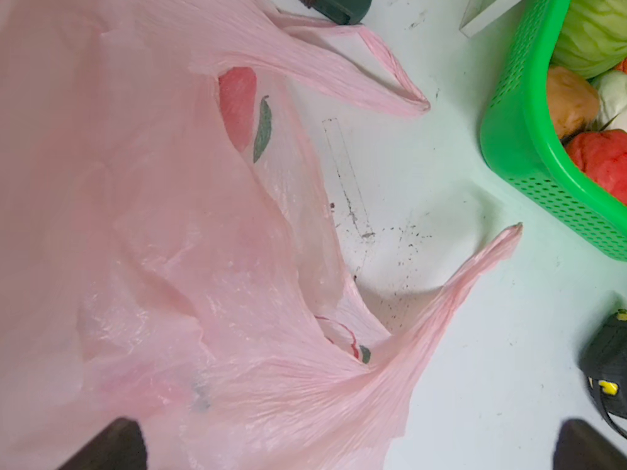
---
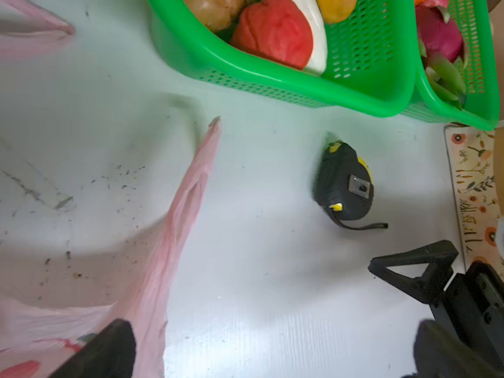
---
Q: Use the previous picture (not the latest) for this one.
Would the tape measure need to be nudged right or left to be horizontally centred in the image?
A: Left
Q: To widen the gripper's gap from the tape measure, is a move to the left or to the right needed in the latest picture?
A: Left
